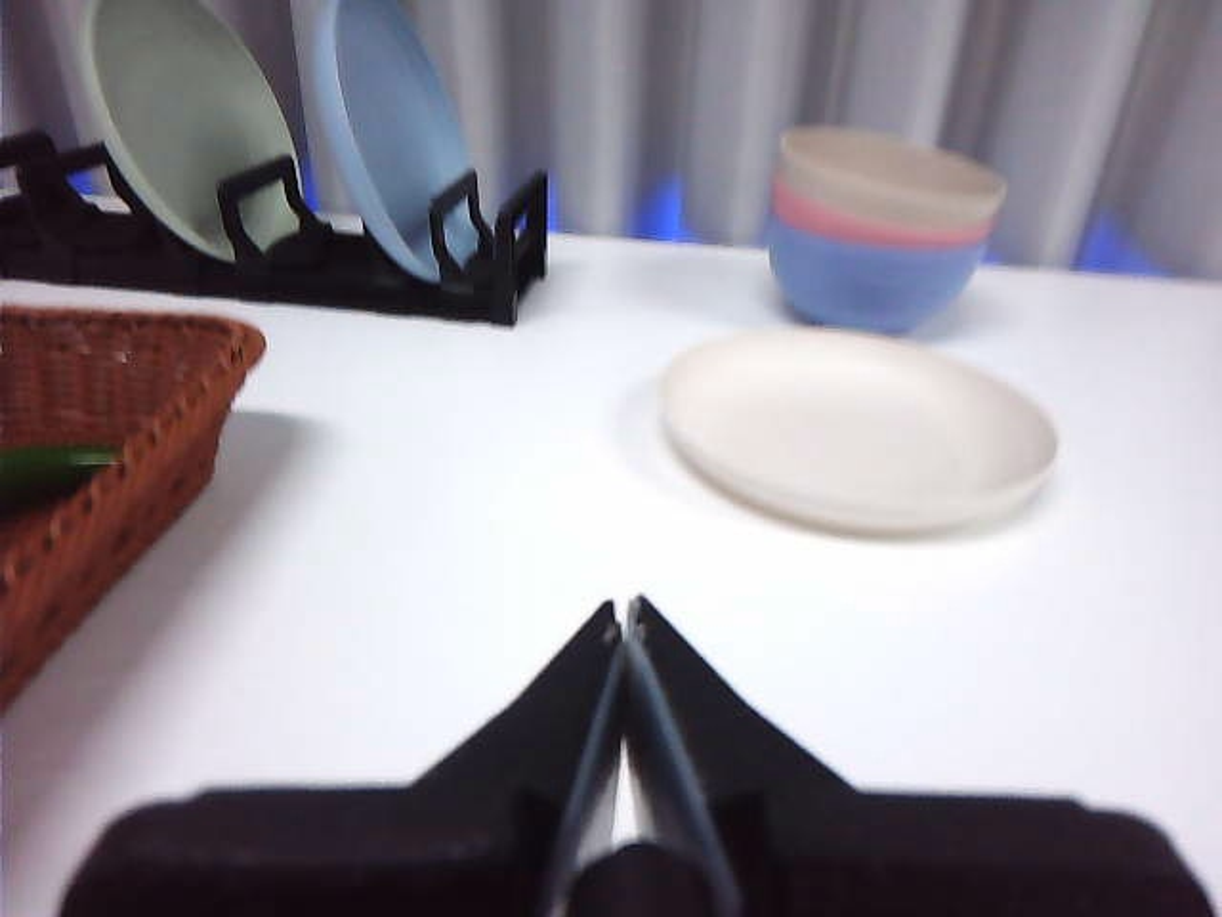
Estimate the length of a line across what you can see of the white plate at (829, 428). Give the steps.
Real size ≈ 18.9 cm
Edge pixels: (664, 408), (1052, 457)
Size in pixels = sqrt((1052 - 664)^2 + (457 - 408)^2) = 391 px
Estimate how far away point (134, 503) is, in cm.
29.5
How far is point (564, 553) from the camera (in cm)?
37.4
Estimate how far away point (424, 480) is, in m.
0.417
